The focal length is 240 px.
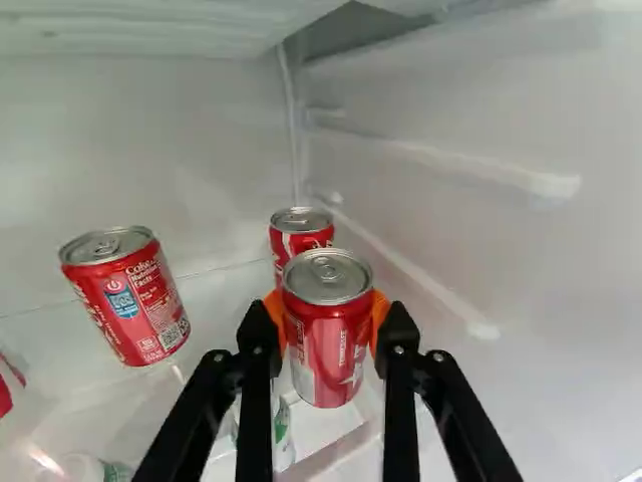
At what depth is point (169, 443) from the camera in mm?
85

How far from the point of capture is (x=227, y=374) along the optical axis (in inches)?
4.62

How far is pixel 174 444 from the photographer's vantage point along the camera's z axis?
0.084 metres

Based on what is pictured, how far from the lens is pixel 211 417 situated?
0.350 feet

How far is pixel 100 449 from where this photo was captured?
44.3 cm

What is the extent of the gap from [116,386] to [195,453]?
0.670m

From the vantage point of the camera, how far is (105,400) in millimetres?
515

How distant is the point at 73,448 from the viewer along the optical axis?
17.34 inches

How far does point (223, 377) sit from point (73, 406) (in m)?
0.698

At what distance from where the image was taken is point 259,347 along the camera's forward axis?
0.418 feet

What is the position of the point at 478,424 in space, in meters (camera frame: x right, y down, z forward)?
(0.057, 0.066, 0.092)

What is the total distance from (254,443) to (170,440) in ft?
0.101

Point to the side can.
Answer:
(130, 306)

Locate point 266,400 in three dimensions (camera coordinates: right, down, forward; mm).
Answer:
(-28, 62, 101)
